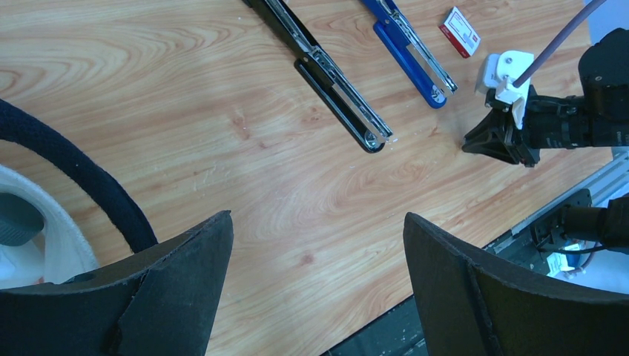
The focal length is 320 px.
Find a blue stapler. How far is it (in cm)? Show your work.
Location: (431, 79)
Edge pixels: (395, 58), (419, 40)
Apparent size = √((419 - 395)² + (58 - 40)²) = 30 px
Physical size ≈ 3.8 cm
Distance = focal length × physical size / apparent size = 320 × 3.8 / 30 = 40.5 cm
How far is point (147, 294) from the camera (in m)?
0.075
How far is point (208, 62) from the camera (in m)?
0.331
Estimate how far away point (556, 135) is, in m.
0.350
